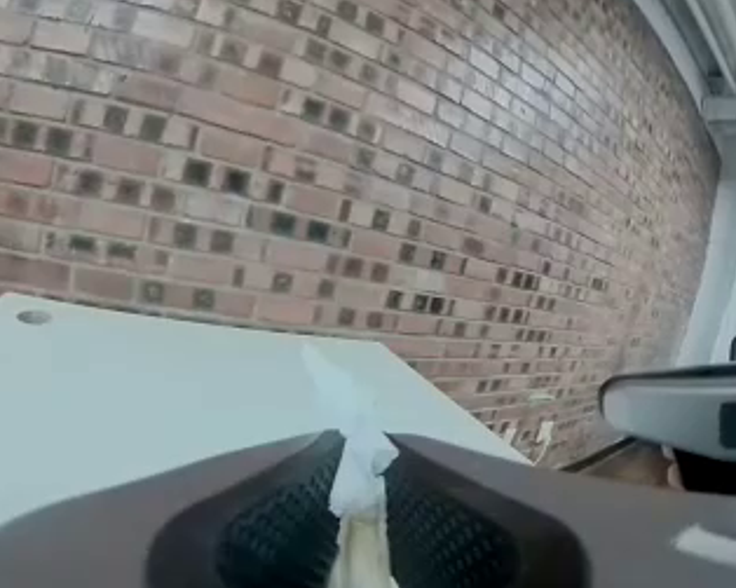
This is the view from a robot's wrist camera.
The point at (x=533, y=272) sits one hundred eleven centimetres from the camera.
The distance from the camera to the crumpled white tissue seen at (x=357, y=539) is ten centimetres.
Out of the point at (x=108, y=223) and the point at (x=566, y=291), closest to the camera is the point at (x=108, y=223).
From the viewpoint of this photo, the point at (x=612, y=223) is one hundred thirty-one centimetres away.
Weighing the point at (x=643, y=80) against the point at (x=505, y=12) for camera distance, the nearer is the point at (x=505, y=12).
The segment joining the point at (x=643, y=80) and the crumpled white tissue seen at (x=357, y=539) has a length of two hundred centimetres.
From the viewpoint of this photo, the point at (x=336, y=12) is sixty centimetres away.
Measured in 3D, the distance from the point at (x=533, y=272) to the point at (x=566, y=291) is twenty-four centimetres.
